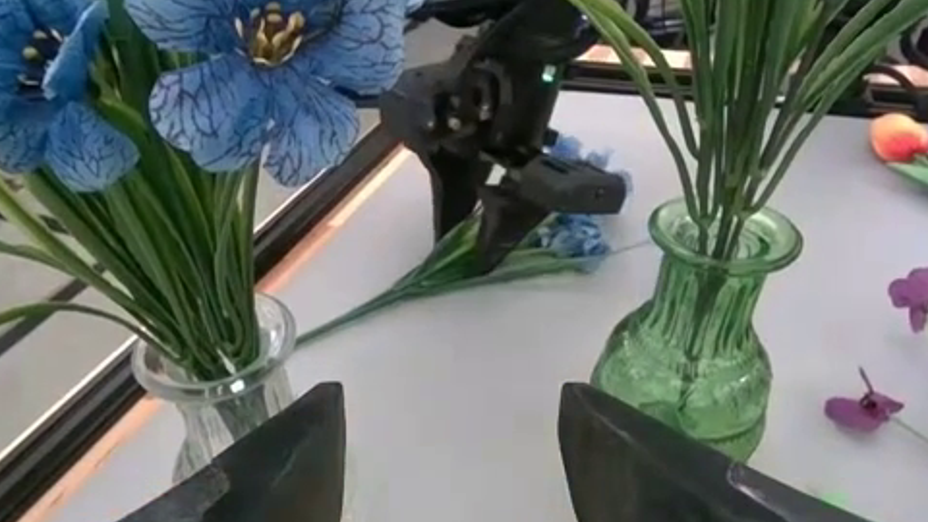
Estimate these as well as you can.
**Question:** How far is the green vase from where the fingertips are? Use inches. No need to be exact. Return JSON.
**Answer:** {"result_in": 6}

